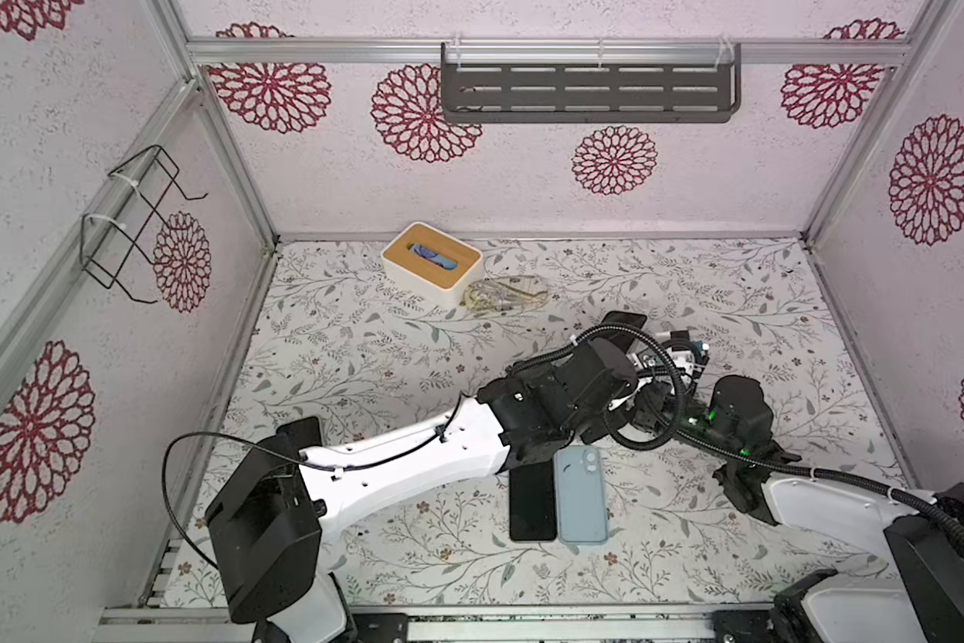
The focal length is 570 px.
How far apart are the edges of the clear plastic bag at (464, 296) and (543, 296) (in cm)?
15.1
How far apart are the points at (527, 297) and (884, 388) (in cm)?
67.8
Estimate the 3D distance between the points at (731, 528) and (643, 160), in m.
0.684
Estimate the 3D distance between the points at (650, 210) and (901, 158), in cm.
45.8
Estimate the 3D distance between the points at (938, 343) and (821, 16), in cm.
55.9
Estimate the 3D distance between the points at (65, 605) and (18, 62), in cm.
65.4
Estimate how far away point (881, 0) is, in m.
0.902
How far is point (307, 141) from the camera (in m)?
1.089
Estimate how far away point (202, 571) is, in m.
0.818
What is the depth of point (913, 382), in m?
1.003
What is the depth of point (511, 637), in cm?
77.4
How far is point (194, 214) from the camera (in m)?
0.992
